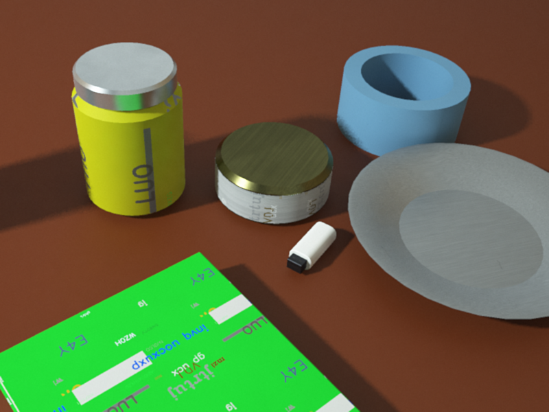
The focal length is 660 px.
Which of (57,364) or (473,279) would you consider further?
(473,279)

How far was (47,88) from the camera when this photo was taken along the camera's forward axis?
58.3cm

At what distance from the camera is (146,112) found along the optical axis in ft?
1.35

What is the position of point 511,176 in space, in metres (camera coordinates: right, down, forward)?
(0.181, -0.022, 0.505)

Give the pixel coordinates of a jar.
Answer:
(130,128)

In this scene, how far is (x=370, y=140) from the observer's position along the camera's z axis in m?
0.53

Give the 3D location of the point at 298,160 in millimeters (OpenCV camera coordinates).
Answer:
(17, -32, 468)

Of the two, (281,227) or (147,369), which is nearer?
(147,369)

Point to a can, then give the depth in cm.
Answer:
(273, 173), 45.5 cm

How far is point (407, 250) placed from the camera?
0.45m

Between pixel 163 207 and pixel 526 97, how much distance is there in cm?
36.8

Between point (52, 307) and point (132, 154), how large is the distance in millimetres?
107

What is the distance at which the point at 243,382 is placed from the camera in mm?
344

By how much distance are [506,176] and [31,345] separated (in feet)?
1.17

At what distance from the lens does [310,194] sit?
0.46 metres

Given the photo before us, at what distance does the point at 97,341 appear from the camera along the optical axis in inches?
14.06

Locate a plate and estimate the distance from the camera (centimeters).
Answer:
(458, 226), 47.2 centimeters

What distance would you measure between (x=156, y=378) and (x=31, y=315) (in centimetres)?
10.2

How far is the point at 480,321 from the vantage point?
412 millimetres

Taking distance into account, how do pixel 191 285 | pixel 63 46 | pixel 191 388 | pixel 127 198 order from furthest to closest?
pixel 63 46 → pixel 127 198 → pixel 191 285 → pixel 191 388

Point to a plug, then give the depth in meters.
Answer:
[311,247], 0.434 meters
